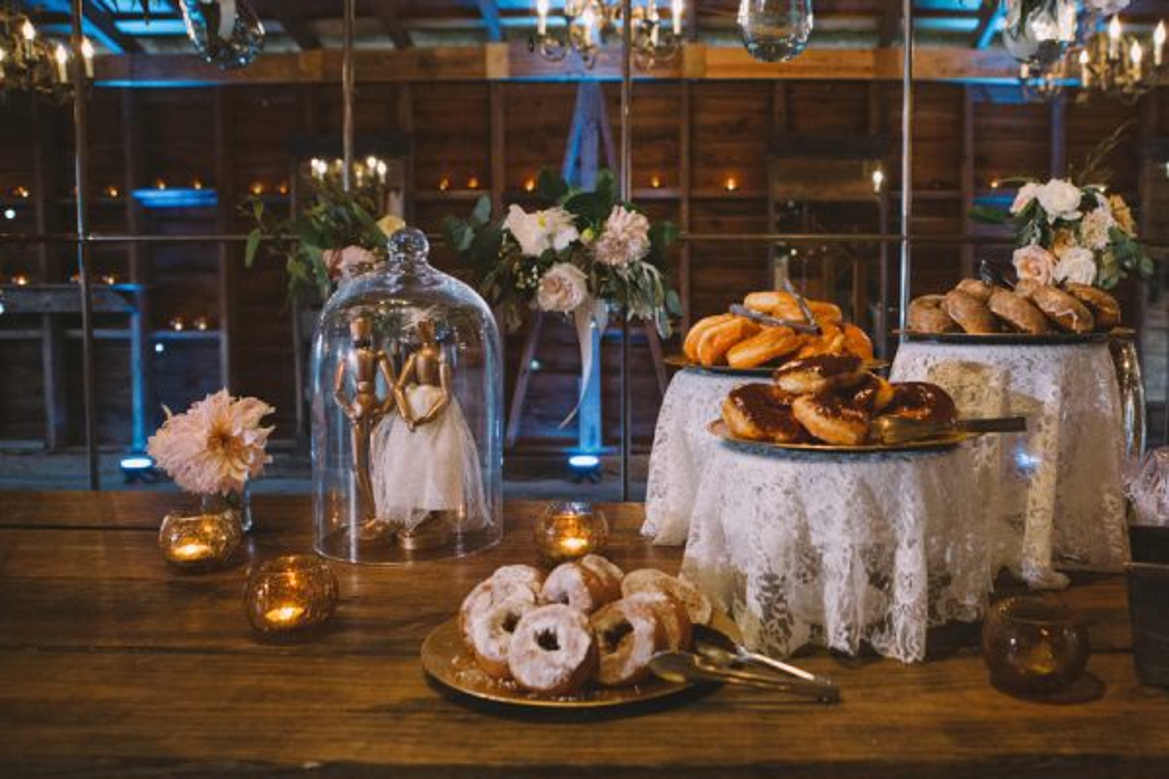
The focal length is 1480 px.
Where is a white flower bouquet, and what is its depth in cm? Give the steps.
Location: (569, 256)
Endpoints: (445, 236), (663, 269)
Apparent size = sqrt((663 - 445)**2 + (269 - 236)**2) = 220 px
Physical size ~ 29.5 cm
Depth = focal length * physical size / apparent size = 1480 * 29.5 / 220 = 198.5 cm
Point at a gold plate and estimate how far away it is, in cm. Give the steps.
Location: (486, 688)
Endpoints: (423, 668), (739, 637)
Apparent size = sqrt((739 - 423)**2 + (668 - 637)**2) = 318 px
Physical size ~ 30.3 cm
Depth = focal length * physical size / apparent size = 1480 * 30.3 / 318 = 141.0 cm
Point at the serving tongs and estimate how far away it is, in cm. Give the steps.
Location: (940, 429)
Endpoints: (871, 431), (1025, 423)
Apparent size = sqrt((1025 - 871)**2 + (431 - 423)**2) = 154 px
Physical size ~ 15.7 cm
Depth = focal length * physical size / apparent size = 1480 * 15.7 / 154 = 150.9 cm
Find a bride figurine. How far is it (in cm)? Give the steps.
Location: (427, 452)
Endpoints: (421, 316), (429, 548)
Apparent size = sqrt((429 - 421)**2 + (548 - 316)**2) = 232 px
Physical size ~ 28.5 cm
Depth = focal length * physical size / apparent size = 1480 * 28.5 / 232 = 181.8 cm
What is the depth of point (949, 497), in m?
1.517
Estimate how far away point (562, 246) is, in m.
1.951
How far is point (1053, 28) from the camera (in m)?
2.019
